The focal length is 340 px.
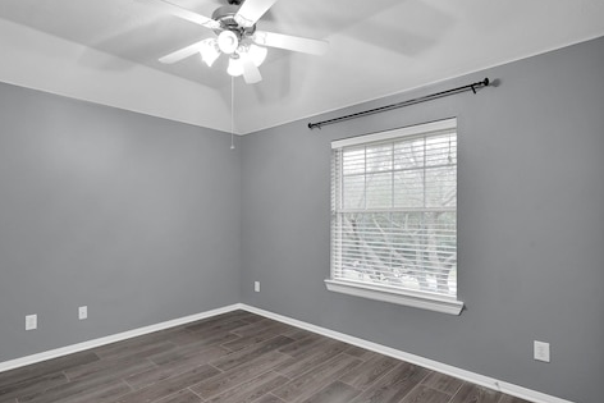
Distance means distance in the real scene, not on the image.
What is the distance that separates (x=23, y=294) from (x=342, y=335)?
304 cm

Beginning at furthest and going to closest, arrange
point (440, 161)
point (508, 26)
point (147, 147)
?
point (147, 147)
point (440, 161)
point (508, 26)

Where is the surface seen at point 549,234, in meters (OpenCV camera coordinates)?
(1.67, 0.24, 2.54)

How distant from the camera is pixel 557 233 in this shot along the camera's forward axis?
2.51m

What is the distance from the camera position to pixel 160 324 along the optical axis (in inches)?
142

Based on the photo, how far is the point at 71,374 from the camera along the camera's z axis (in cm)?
250

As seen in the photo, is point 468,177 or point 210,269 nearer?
point 468,177

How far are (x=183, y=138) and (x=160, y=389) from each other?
272 centimetres

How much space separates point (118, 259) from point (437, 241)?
3.09 m

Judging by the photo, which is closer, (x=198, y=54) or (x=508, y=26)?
(x=508, y=26)

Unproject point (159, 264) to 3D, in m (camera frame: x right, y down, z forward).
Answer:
(-1.64, 0.72, 3.65)

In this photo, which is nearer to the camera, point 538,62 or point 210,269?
point 538,62

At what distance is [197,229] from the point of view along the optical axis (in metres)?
4.07

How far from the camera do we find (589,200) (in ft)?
7.96

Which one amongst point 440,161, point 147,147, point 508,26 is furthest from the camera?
point 147,147

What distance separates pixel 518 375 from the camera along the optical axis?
257cm

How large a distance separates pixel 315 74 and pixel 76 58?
221cm

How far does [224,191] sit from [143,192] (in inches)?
43.8

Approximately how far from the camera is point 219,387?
8.04ft

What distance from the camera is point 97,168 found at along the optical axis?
10.4 feet

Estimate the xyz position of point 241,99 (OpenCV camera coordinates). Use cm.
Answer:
(-76, -123, 408)

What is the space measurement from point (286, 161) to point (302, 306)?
1.73 m

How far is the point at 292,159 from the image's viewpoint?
13.4 feet
